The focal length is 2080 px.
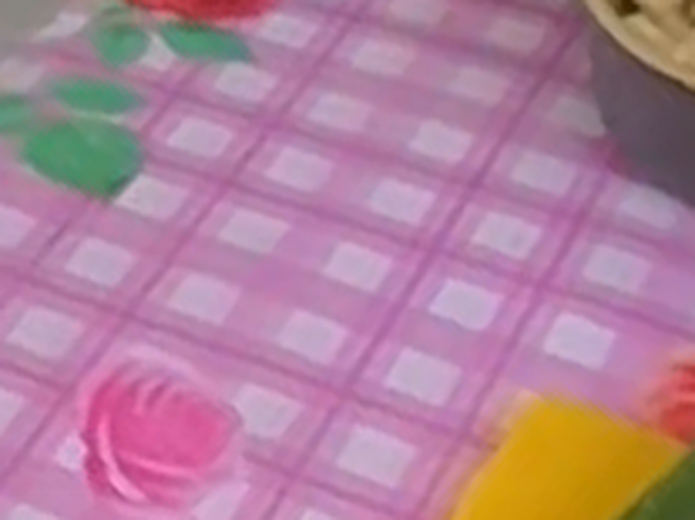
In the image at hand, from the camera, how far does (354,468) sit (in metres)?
0.648

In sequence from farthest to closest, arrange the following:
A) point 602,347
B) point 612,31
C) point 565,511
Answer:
point 612,31 > point 602,347 > point 565,511

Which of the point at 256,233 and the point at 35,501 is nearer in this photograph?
the point at 35,501

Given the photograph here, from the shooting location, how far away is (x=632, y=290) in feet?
2.358

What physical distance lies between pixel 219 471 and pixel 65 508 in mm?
49

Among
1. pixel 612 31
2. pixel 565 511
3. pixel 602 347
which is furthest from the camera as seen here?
pixel 612 31

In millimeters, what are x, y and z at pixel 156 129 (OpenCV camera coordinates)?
(-71, -49, 772)

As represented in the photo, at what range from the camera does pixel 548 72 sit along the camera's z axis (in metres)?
0.804

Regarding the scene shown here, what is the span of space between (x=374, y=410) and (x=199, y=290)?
0.080m

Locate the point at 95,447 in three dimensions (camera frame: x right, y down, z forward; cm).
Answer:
(-7.9, 5.9, 65.1)

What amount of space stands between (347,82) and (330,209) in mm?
75

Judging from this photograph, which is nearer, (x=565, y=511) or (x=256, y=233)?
(x=565, y=511)

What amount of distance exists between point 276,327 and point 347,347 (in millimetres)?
25

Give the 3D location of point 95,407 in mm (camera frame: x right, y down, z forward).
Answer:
(-81, 47, 663)

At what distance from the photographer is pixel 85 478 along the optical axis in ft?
2.108

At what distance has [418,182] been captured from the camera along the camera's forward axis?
757mm

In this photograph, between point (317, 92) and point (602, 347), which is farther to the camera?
point (317, 92)

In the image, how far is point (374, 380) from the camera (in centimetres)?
67.6

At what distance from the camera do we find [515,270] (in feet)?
2.372

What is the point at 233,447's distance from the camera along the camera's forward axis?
0.650 m

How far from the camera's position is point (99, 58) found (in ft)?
2.632

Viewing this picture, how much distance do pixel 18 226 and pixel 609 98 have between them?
0.223 meters

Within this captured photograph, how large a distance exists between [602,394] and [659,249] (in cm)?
7.8
